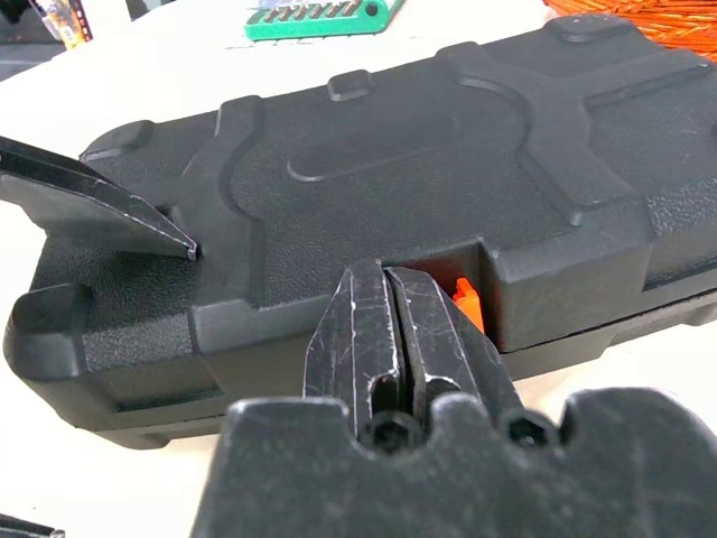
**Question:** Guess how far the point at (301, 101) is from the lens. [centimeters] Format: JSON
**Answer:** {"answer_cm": 19}

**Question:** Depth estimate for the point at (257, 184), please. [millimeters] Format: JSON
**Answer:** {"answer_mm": 150}

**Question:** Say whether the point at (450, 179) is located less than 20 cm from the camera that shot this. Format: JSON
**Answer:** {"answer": true}

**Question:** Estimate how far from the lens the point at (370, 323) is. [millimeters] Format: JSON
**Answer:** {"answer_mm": 73}

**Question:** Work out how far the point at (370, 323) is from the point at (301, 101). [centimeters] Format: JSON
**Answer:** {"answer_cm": 14}

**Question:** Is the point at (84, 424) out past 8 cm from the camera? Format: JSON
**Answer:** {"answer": true}

